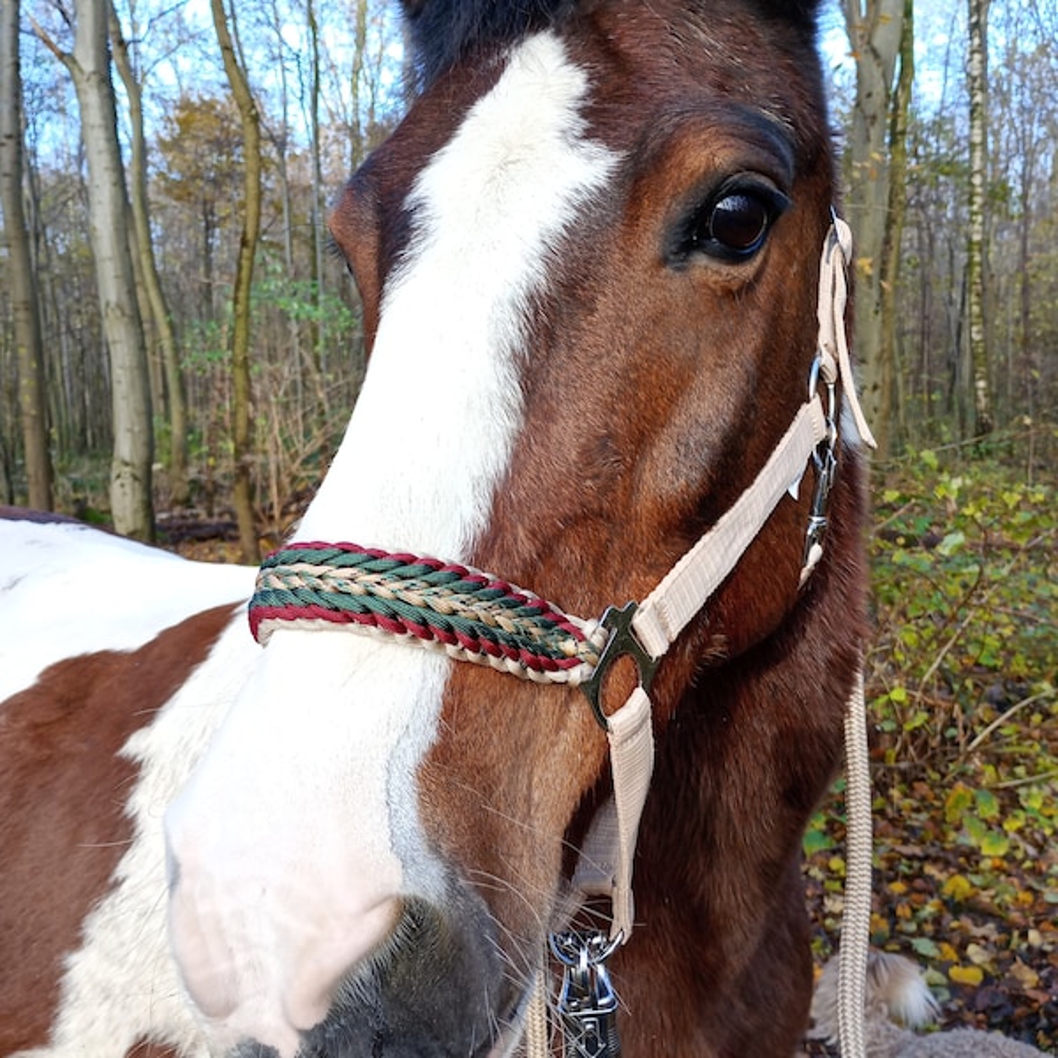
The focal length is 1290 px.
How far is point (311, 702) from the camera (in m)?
0.60
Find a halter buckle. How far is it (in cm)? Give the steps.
Location: (616, 651)
Edges: (600, 725), (633, 603)
Span in the image = sqrt((633 - 600)^2 + (725 - 603)^2) = 126 px
Actual span ≈ 6.7 cm
Distance from the camera = focal length * actual span / span in the image = 1290 * 6.7 / 126 = 68.6 cm
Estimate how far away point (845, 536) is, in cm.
91.0
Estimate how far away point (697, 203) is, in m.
0.71
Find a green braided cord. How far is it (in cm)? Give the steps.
Location: (424, 607)
Edges: (261, 572), (600, 646)
Span in the image = sqrt((600 - 261)^2 + (646 - 572)^2) = 347 px
Actual span ≈ 16.9 cm
Distance from the camera = focal length * actual span / span in the image = 1290 * 16.9 / 347 = 62.8 cm
